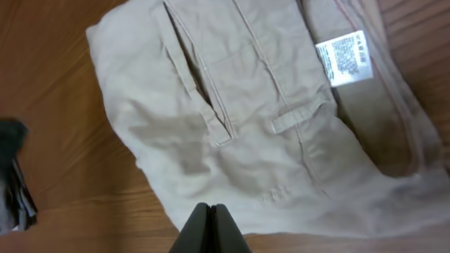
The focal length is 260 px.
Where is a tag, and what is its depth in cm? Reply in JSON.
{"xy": [343, 52], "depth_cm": 20.7}
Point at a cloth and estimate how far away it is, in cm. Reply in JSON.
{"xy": [220, 100], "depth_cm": 23.5}
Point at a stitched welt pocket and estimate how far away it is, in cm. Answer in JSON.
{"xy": [220, 134], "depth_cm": 23.8}
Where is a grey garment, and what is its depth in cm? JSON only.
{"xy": [8, 210], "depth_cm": 56.6}
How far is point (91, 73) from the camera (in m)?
0.382
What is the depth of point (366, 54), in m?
0.203
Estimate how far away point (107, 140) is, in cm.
39.9
